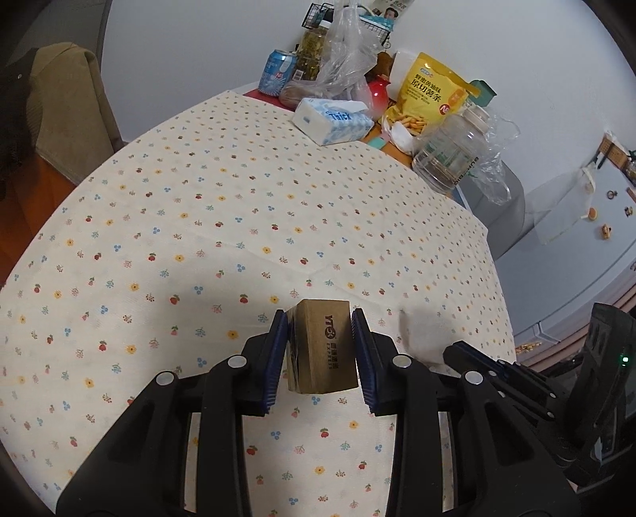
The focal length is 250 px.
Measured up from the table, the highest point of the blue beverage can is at 105 millimeters.
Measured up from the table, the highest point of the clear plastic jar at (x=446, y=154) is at 200 millimeters.
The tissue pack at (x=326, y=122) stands 74 millimeters high.
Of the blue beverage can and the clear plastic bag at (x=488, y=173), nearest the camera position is the blue beverage can.
